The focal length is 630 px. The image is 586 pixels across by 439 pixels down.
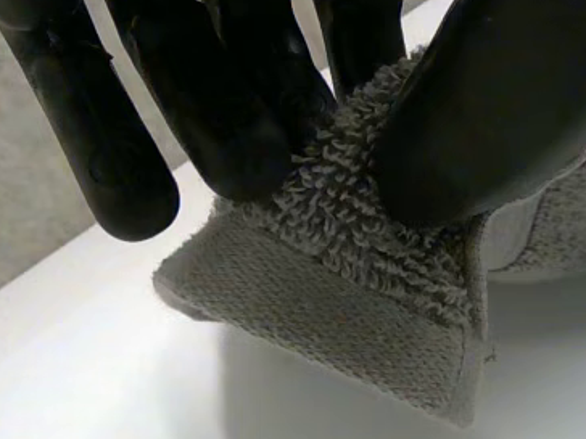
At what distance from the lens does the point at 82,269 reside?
1.763ft

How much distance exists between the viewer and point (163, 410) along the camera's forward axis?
320 mm

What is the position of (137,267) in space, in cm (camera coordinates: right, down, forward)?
(-11.7, 3.7, 48.2)

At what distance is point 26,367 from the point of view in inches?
17.26

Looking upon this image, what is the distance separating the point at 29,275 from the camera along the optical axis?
23.28 inches

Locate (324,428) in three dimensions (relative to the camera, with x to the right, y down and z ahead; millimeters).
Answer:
(13, 84, 252)

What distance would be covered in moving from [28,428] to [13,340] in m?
0.135

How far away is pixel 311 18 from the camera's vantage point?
65.5 cm

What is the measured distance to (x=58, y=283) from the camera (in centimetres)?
53.7

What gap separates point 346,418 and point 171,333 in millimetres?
158

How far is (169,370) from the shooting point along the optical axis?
34.5cm

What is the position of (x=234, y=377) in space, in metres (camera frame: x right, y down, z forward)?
(-0.029, 0.078, 0.311)

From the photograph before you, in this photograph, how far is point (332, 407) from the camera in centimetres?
25.8

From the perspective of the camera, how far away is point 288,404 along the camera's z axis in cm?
27.4
